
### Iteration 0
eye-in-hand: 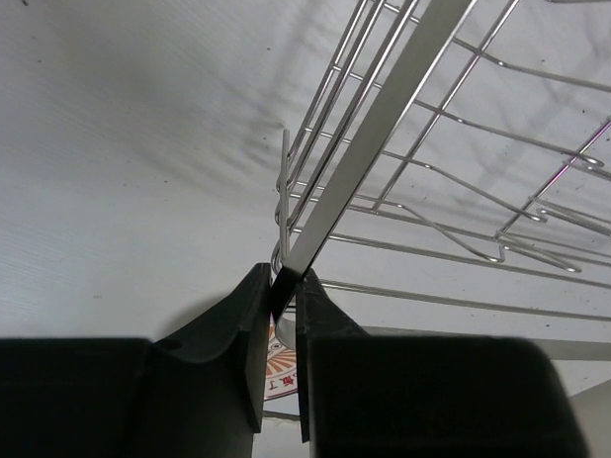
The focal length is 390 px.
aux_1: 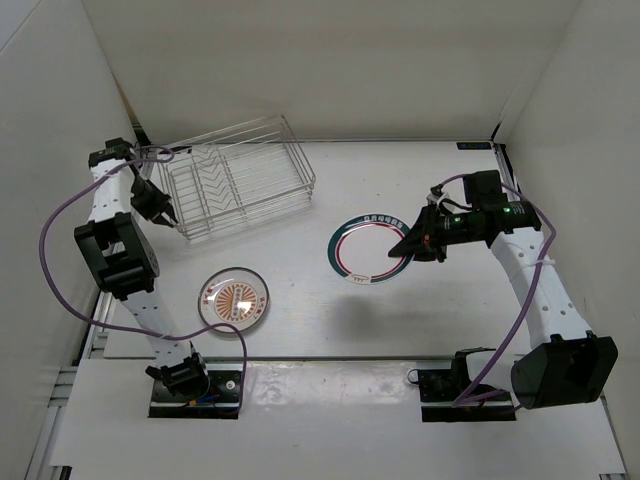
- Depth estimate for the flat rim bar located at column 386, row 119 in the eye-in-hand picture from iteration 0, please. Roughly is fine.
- 10 centimeters.

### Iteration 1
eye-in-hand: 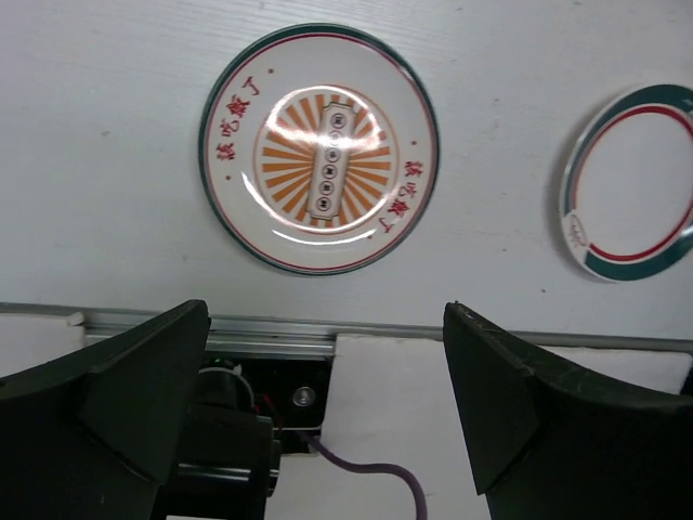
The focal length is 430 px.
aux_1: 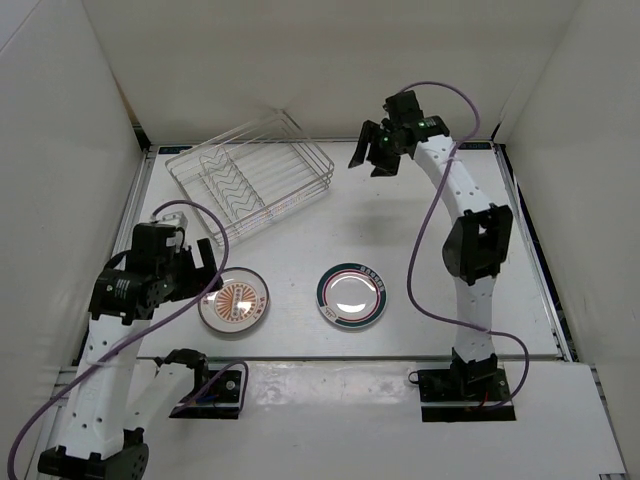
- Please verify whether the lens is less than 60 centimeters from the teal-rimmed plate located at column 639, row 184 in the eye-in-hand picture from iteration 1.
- Yes.
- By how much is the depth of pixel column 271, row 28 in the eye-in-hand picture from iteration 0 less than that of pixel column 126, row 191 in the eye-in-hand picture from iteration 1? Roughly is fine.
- 13 centimeters.
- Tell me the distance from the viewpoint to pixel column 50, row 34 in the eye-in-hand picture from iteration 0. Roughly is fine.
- 17 centimeters.
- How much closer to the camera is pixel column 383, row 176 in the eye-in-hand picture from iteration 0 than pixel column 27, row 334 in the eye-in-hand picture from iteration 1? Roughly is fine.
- 6 centimeters.
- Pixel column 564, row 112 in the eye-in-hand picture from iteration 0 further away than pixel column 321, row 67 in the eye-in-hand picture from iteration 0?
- Yes.
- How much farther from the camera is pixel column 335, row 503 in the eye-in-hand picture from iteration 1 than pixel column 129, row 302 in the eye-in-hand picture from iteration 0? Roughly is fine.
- 13 centimeters.
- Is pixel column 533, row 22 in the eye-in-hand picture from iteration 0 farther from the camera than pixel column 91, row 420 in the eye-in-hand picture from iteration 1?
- Yes.
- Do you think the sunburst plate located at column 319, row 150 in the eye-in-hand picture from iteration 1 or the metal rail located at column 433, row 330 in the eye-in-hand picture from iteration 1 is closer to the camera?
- The sunburst plate.
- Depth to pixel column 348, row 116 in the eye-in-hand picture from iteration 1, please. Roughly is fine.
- 32 centimeters.
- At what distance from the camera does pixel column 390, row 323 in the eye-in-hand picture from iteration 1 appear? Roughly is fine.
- 39 centimeters.
